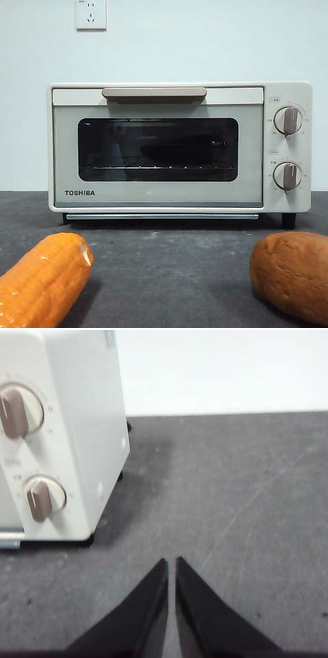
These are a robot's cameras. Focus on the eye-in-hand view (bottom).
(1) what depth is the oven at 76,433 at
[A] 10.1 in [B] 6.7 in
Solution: A
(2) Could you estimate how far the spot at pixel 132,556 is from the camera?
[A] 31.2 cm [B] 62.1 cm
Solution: A
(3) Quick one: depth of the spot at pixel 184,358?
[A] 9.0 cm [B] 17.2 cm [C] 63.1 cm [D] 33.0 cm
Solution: C
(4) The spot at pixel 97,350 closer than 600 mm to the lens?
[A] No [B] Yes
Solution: B
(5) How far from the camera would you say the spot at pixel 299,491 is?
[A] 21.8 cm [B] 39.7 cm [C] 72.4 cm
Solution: B
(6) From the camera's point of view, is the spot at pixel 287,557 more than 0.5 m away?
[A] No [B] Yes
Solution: A
